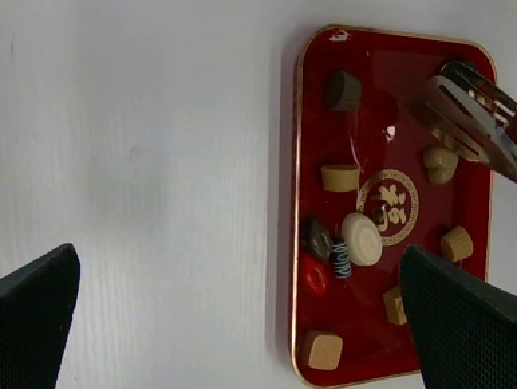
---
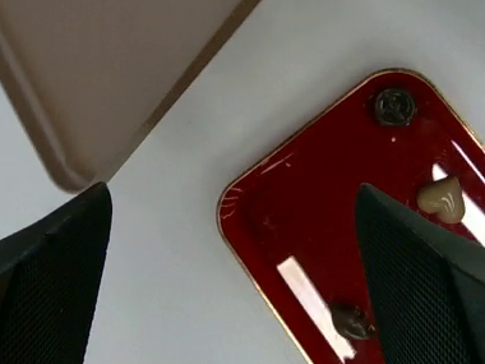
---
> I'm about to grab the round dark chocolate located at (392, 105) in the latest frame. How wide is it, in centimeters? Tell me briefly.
Approximately 2.4 cm.
